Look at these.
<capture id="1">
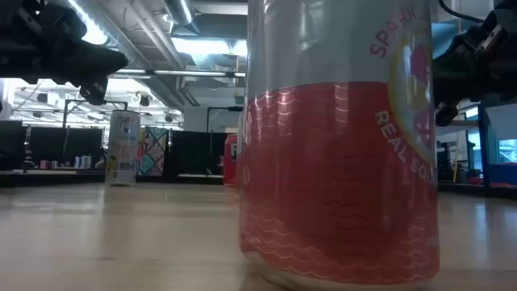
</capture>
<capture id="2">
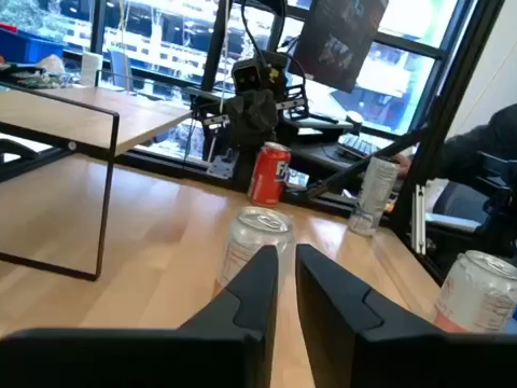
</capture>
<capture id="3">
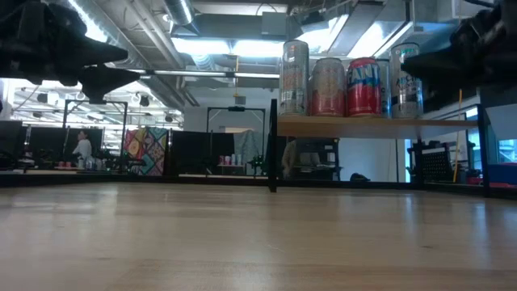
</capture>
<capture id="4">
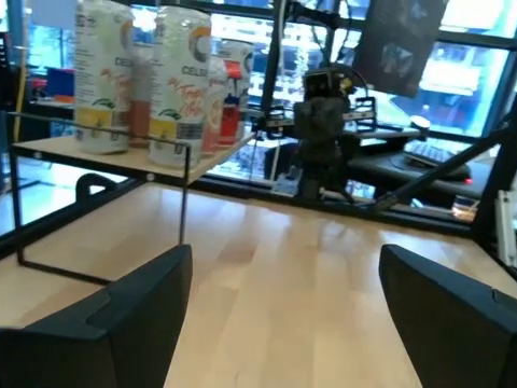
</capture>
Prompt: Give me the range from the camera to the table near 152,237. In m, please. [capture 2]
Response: 0.480 meters.

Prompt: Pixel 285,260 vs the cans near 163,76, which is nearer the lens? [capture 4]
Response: The cans near 163,76.

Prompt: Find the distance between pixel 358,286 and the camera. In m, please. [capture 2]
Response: 0.076 meters.

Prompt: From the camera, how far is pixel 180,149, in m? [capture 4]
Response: 0.340 meters.

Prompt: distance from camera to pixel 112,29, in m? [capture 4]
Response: 0.341 meters.

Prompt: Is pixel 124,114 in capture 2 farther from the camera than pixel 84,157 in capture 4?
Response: Yes.

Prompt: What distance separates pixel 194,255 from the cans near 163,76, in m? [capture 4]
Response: 0.256 meters.

